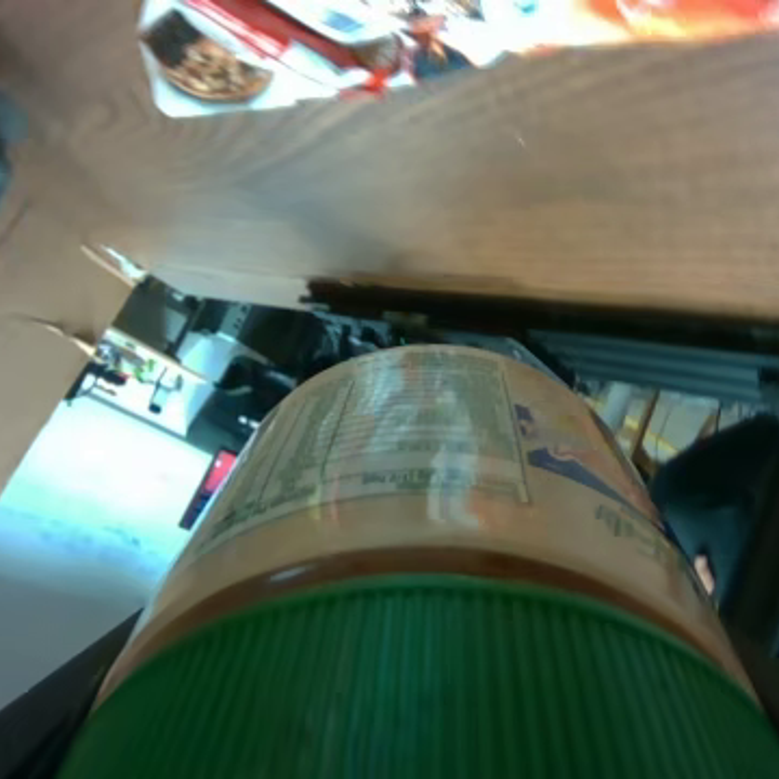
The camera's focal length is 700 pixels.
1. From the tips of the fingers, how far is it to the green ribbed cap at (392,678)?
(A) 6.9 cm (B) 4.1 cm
B
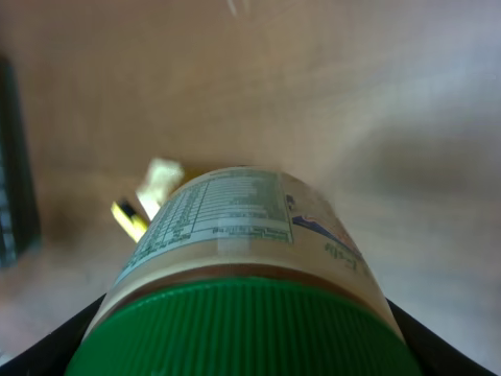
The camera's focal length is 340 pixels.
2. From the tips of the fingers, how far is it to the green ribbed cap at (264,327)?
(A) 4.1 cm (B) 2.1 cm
A
